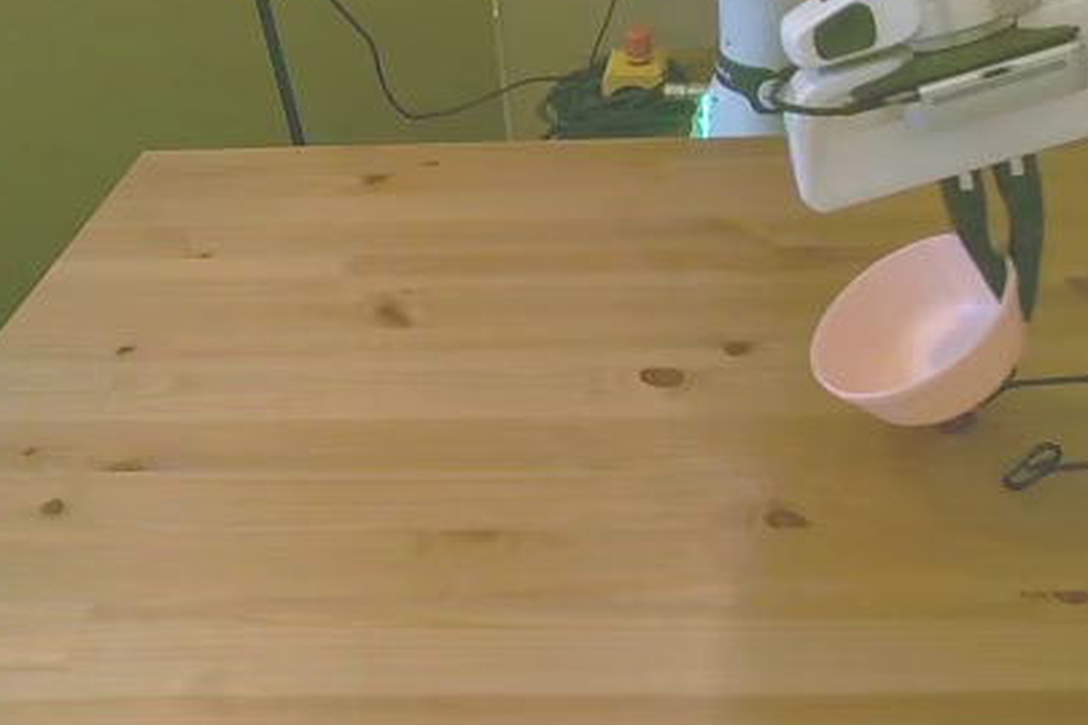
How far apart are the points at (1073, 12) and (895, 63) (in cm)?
9.1
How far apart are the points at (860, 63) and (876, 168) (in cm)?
5.9
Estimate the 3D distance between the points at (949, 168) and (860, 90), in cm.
6.4
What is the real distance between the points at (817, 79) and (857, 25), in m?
0.03
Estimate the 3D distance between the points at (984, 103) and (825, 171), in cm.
8.6
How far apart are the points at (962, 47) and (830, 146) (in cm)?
8.1
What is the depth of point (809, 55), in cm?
52.9
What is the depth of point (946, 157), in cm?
55.5
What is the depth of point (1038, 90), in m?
0.54
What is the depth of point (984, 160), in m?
0.56
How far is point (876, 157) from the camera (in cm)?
55.7
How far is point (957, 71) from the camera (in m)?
0.54
